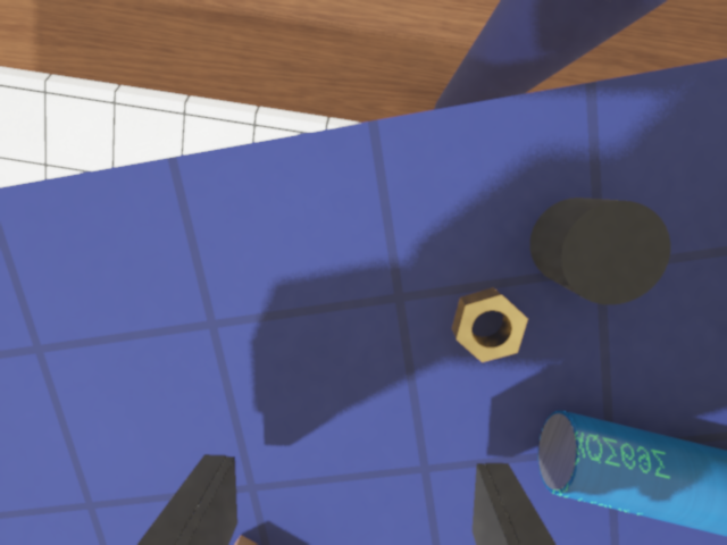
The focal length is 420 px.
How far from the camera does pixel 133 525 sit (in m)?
0.136

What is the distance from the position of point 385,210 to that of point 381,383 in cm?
4.9

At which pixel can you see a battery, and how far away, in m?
(634, 471), 0.101 m

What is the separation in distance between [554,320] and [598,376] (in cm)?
2.1

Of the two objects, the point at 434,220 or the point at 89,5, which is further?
the point at 89,5

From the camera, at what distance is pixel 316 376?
4.80 inches

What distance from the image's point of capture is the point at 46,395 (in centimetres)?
12.8

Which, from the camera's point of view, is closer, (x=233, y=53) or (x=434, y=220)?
(x=434, y=220)

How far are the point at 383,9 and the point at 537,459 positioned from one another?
0.922 metres

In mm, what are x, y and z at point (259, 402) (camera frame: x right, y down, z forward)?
(-31, 38, 125)

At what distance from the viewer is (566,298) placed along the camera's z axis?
11.4 centimetres

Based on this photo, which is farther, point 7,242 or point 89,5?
point 89,5

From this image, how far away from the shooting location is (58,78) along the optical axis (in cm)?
11.0

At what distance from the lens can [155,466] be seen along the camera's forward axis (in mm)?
131

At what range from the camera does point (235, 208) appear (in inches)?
4.45

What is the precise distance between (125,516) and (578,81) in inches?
39.11

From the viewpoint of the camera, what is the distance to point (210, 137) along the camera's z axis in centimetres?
11.0

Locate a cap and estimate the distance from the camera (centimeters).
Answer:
(601, 248), 9.0 centimeters

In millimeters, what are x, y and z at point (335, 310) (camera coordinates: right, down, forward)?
(-8, 11, 118)

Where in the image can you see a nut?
[499, 338]
